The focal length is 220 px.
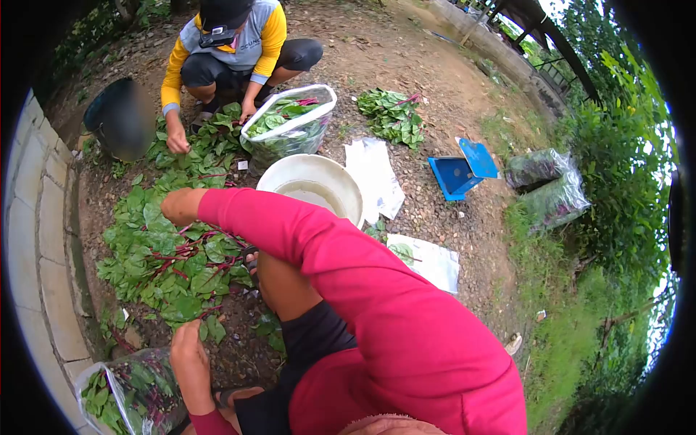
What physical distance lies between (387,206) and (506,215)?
41.29 inches

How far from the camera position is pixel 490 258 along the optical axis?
1175 mm

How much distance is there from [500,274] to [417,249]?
72.2cm

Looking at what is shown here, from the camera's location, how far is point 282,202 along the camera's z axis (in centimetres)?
30.3

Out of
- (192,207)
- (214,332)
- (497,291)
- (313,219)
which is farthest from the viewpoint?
(497,291)

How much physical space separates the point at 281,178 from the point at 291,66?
55.6cm

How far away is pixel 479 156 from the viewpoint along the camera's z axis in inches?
39.70

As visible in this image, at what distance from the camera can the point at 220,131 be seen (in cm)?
81.0

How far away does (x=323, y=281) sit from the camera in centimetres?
25.0

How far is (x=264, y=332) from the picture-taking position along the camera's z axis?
2.234 feet

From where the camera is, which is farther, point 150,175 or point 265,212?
point 150,175

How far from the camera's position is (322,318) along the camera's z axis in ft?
1.25

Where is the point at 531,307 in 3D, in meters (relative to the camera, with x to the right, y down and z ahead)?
(1.421, 0.662, 1.196)

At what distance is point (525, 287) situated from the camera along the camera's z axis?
125.5 cm

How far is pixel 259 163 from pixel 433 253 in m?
0.87

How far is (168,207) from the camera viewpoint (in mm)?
317

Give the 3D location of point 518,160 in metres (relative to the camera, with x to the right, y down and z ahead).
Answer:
(1.407, -0.503, 1.393)

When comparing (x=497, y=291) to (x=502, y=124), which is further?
(x=502, y=124)

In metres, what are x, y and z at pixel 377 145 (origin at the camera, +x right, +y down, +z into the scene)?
(0.153, -0.396, 1.111)

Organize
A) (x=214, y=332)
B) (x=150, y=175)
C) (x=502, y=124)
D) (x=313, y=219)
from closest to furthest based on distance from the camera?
(x=313, y=219)
(x=214, y=332)
(x=150, y=175)
(x=502, y=124)

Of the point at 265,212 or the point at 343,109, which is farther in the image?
the point at 343,109

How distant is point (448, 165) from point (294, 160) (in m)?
1.00

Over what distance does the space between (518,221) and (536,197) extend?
0.34m
